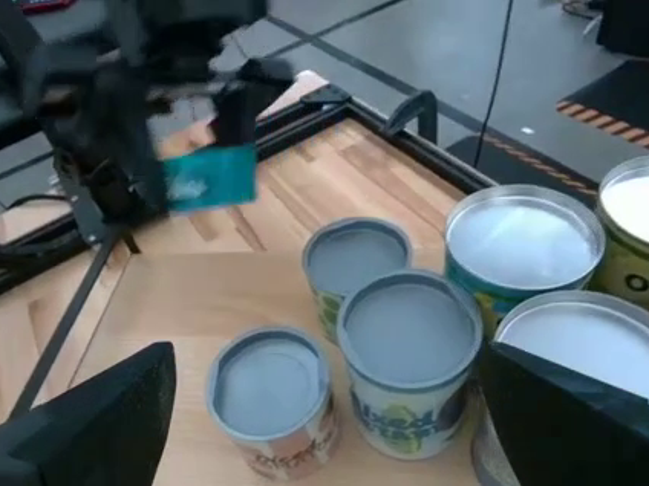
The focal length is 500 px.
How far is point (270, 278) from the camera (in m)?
0.373
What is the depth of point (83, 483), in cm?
6.7
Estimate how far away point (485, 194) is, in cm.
25.0
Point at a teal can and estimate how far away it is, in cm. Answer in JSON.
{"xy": [525, 236], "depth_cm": 23.3}
